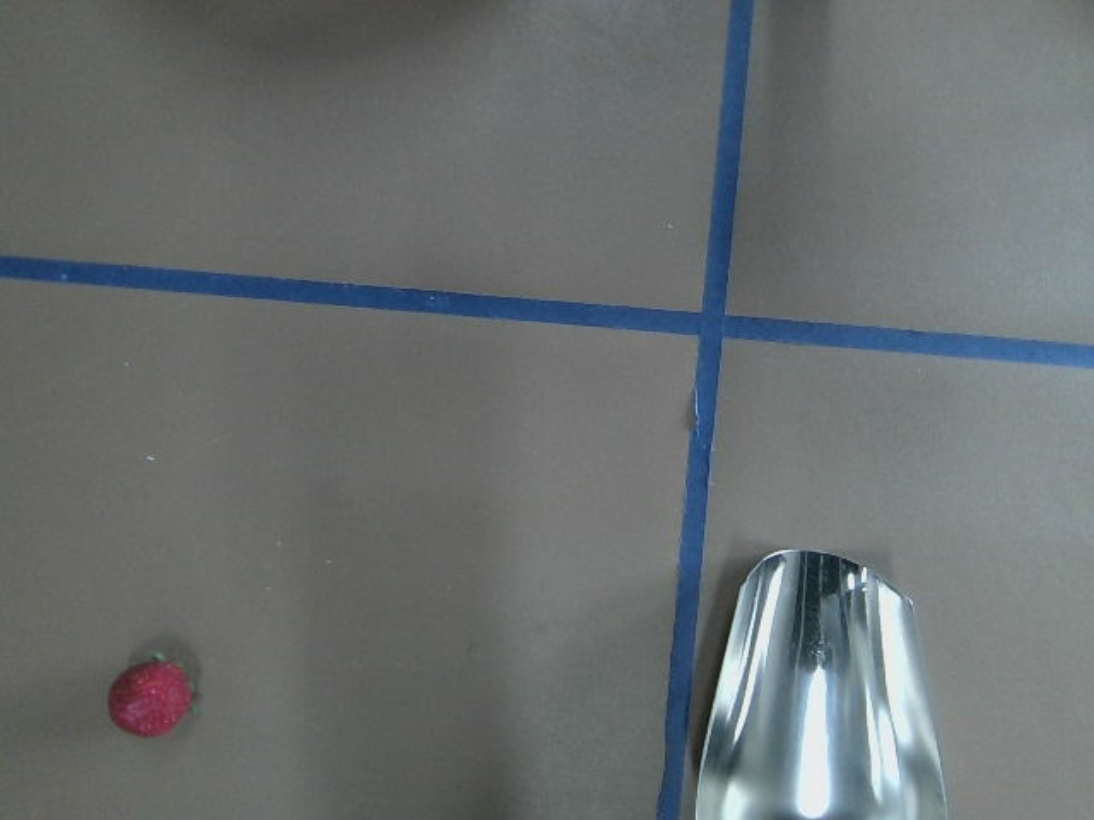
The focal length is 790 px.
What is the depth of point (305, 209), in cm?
34.7
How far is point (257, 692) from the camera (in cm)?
34.8
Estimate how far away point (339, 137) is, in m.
0.346
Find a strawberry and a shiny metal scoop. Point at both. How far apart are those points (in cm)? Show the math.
Strawberry: pixel (149, 699), depth ≈ 32.4 cm
Shiny metal scoop: pixel (823, 726), depth ≈ 32.8 cm
Difference in the image plane ≈ 27.8 cm
Depth difference = 32.8 − 32.4 = 0.4 cm
Straight-line distance = √(difference in the image plane² + depth difference²) = √(27.8² + 0.4²) = 27.8 cm
